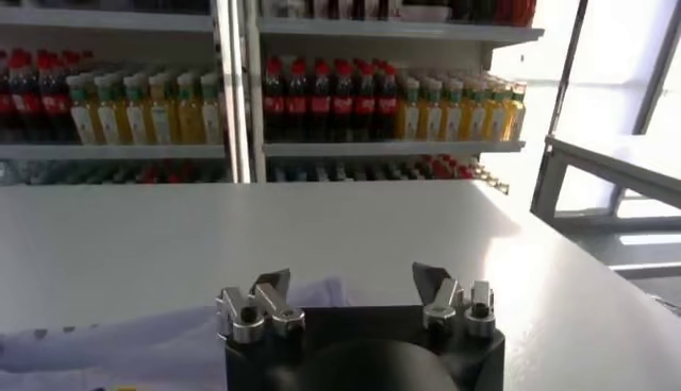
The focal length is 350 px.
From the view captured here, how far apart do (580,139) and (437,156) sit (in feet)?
1.624

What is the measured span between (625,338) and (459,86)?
0.947 meters

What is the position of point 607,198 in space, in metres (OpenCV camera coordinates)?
(1.667, -0.012, 2.222)

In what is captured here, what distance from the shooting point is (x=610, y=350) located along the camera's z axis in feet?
0.933

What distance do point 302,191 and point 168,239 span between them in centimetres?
21.4

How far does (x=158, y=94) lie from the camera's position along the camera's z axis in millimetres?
1023

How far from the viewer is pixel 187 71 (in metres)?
1.115

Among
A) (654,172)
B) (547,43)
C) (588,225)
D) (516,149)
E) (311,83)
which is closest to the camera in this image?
(654,172)

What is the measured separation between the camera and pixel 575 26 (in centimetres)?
99.0

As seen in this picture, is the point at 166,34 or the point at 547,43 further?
the point at 547,43

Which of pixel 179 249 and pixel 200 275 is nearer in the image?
pixel 200 275

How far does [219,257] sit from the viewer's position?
1.278 feet

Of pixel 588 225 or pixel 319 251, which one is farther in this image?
pixel 588 225

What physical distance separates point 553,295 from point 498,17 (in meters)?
1.036

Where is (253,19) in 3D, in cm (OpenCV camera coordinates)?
(-25.3, -50.2, 97.6)

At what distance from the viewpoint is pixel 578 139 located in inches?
39.45

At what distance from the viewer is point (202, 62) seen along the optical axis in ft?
4.279

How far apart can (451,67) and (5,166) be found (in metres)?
1.701

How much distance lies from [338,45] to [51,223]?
113.8cm

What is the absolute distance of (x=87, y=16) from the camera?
92.9cm

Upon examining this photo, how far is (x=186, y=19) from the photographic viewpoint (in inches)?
37.53

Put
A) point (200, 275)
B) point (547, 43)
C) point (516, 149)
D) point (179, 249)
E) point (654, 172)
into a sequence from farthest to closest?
point (547, 43) > point (516, 149) > point (654, 172) > point (179, 249) > point (200, 275)

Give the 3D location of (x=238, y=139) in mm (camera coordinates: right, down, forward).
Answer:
(-291, -166, 969)
